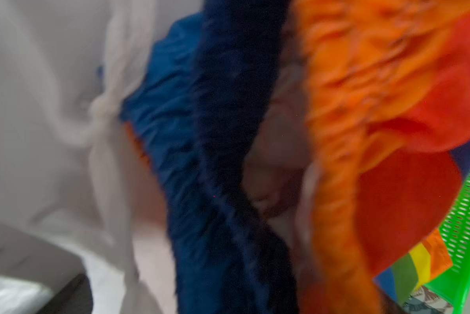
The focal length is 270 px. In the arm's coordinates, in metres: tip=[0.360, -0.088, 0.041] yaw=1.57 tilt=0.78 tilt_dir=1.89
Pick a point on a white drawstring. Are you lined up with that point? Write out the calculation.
White drawstring: at (117, 223)
Going straight down, the gripper lands at: (164, 244)
Offset right in the image ≈ -0.019 m
Offset up in the image ≈ 0.017 m
Image right, in the arm's axes = (cos(yaw), sin(yaw)) = (cos(1.57), sin(1.57)) = (0.001, 1.000)
Image up, in the arm's axes = (-sin(yaw), cos(yaw)) = (-1.000, 0.001)
Move = offset right × image right + offset up × image up = -0.019 × (0.001, 1.000) + 0.017 × (-1.000, 0.001) = (-0.017, -0.019) m
Target = tip + move = (0.360, -0.088) + (-0.017, -0.019) = (0.343, -0.107) m
Length of the move = √((-0.017)² + (-0.019)²) = 0.025 m
Lined up (within 0.02 m)? 0.025 ≥ 0.02, so no
